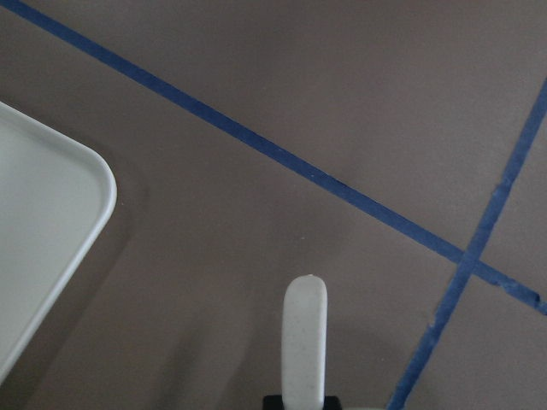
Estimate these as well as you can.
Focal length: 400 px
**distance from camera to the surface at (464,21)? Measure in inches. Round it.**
The surface at (464,21) sits 11 inches from the camera.

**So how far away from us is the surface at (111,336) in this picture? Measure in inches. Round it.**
In this image, the depth of the surface at (111,336) is roughly 9 inches.

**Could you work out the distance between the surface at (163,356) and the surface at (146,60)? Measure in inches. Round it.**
The 3D distance between the surface at (163,356) and the surface at (146,60) comes to 8 inches.

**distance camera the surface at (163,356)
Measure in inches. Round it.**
In camera coordinates, the surface at (163,356) has a depth of 9 inches.

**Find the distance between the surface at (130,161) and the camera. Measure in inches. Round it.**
The depth at the surface at (130,161) is 10 inches.

